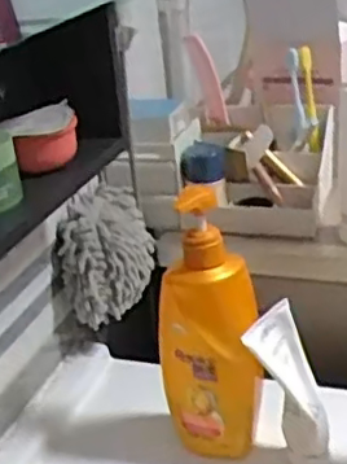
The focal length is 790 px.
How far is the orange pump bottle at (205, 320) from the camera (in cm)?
73.0
